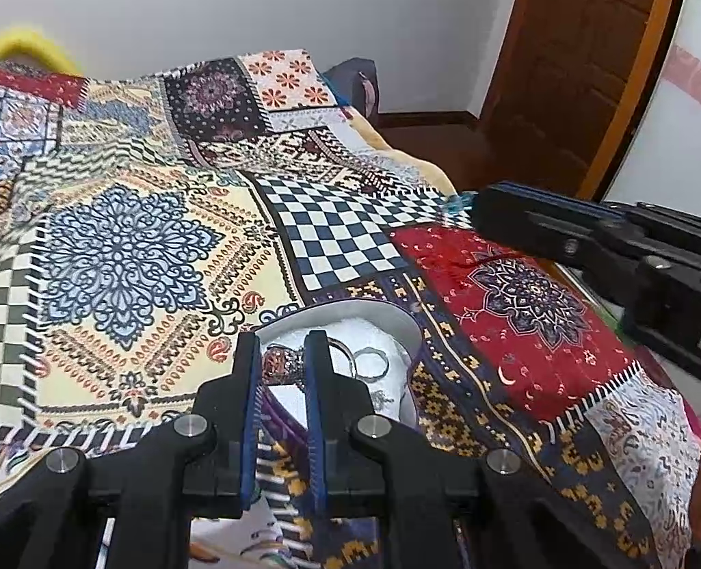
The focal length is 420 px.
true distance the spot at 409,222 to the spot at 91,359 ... 27.8 cm.
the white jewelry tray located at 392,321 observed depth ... 24.4 cm.
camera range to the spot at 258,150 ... 54.5 cm.
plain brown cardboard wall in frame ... 0.
